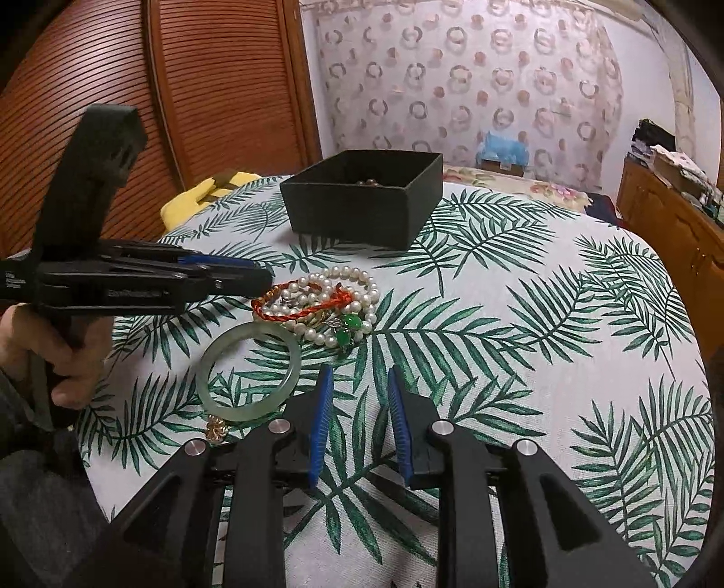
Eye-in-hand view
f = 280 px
From where the picture was taken, the spot at (223, 322) is about 195 millimetres away.
The distance of the spot at (213, 418) from the spot at (223, 322) is about 81 millimetres.
The straight-line distance between the spot at (479, 228) and the spot at (600, 282) is 130 millimetres.
The direct distance between the spot at (560, 139) and the spot at (493, 152) works out to 546 millimetres.
